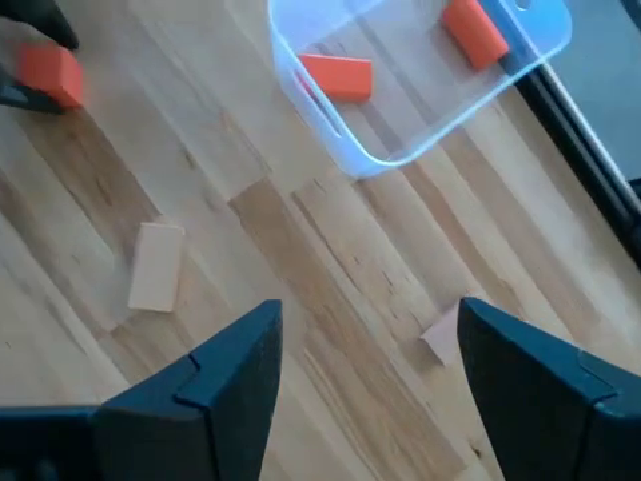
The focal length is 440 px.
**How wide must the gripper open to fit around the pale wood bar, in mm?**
about 32mm

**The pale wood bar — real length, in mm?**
about 64mm

